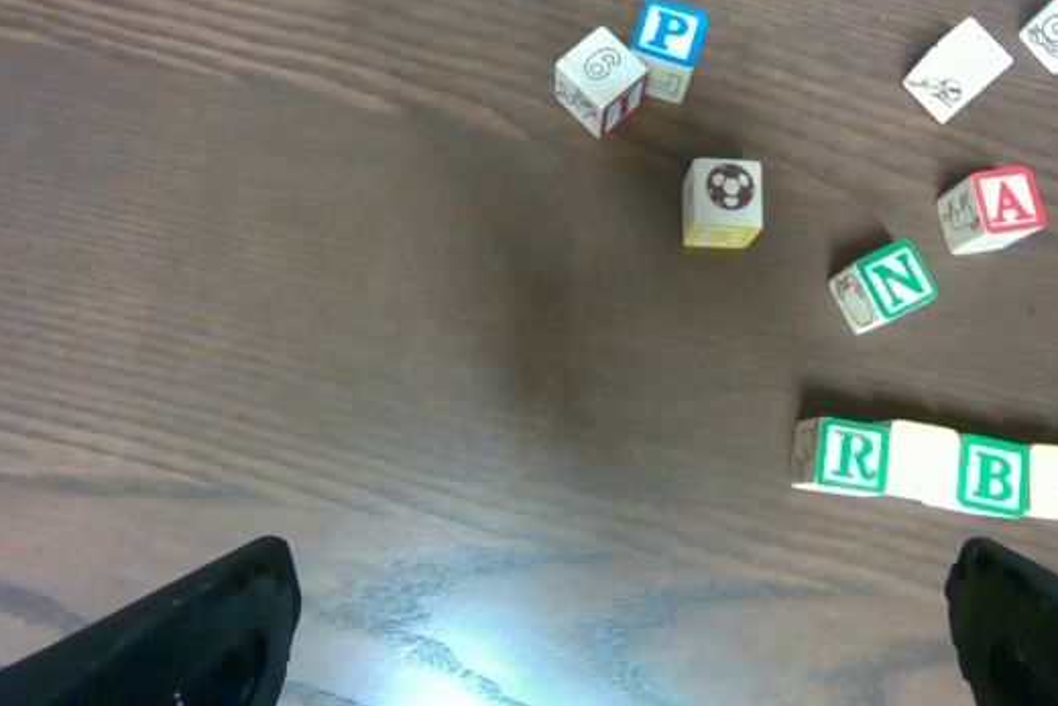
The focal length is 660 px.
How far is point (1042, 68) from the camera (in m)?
0.345
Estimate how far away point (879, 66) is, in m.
0.336
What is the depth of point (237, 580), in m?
0.083
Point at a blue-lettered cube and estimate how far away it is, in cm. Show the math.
Location: (674, 25)
Endpoints: (633, 40), (697, 60)
Apparent span = √((697 − 633)² + (60 − 40)²) = 67 px
Real span ≈ 3.0 cm
Distance = focal length × real span ÷ apparent span = 660 × 3.0 ÷ 67 = 29.6 cm
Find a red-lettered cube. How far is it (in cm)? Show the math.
Location: (989, 210)
Endpoints: (979, 174), (1002, 246)
Apparent span = √((1002 − 979)² + (246 − 174)²) = 76 px
Real span ≈ 3.4 cm
Distance = focal length × real span ÷ apparent span = 660 × 3.4 ÷ 76 = 29.5 cm
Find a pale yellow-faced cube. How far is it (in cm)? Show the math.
Location: (723, 182)
Endpoints: (722, 159), (722, 247)
Apparent span = 247 − 159 = 88 px
Real span ≈ 3.8 cm
Distance = focal length × real span ÷ apparent span = 660 × 3.8 ÷ 88 = 28.5 cm
